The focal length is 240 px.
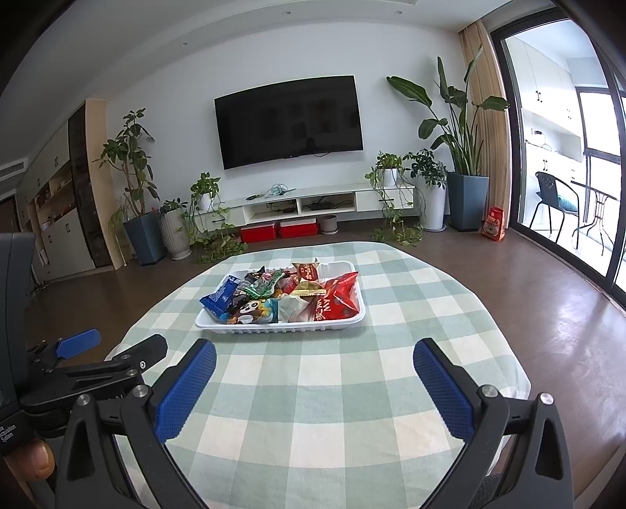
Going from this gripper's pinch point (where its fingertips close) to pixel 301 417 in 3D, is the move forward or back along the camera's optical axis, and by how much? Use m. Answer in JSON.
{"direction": "forward", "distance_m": 0.100}

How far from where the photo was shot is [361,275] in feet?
1.615

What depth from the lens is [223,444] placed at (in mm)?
199

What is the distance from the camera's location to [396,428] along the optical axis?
201 millimetres

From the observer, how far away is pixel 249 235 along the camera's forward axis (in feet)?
7.293

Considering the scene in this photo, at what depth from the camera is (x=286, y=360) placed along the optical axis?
0.309 metres

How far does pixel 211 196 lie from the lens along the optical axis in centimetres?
200.4

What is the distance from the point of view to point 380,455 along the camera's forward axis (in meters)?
0.177

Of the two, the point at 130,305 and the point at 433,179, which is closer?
the point at 130,305

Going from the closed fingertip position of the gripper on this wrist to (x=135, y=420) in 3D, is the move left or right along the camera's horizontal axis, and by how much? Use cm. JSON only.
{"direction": "left", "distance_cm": 5.8}

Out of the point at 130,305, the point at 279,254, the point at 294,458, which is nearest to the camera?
the point at 294,458

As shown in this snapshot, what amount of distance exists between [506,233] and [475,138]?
105.4 centimetres

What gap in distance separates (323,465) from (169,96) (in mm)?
2993

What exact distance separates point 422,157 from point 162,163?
8.745 feet

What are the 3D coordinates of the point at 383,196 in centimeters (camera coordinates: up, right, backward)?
(66.4, 61.4, -199.0)

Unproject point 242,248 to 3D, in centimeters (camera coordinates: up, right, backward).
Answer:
(20.7, -64.6, -209.1)

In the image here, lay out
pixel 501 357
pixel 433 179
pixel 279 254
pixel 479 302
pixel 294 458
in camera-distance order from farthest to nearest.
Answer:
pixel 433 179 → pixel 279 254 → pixel 479 302 → pixel 501 357 → pixel 294 458

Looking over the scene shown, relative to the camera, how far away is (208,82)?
1683mm

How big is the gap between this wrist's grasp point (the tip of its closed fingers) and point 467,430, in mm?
91

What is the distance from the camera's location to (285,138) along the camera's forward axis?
1.997 metres

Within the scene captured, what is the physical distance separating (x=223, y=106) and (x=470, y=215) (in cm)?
266.4

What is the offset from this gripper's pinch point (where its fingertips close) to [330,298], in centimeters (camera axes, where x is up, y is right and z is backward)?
(-0.4, 2.2, -22.7)

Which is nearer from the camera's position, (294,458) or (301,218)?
(294,458)

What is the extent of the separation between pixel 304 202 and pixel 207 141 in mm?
1179

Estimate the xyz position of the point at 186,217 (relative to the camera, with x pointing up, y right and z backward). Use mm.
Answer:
(513, -1196, -1981)

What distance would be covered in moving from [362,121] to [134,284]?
2664 millimetres

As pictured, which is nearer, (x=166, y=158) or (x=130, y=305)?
(x=130, y=305)
